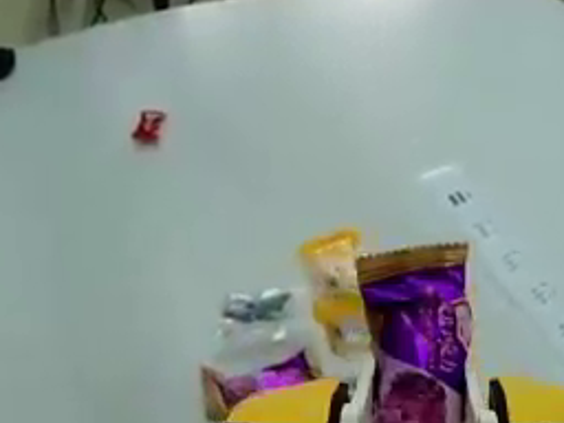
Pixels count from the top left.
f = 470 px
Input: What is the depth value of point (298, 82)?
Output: 54.9 centimeters
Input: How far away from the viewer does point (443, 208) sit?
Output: 42.5 centimeters
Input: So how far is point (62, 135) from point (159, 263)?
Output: 21.5 centimeters
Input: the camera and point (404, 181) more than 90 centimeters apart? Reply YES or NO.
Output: NO
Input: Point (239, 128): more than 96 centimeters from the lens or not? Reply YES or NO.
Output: NO
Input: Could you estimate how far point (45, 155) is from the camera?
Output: 46.6 centimeters
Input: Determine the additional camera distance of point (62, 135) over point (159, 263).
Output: 9.9 centimeters
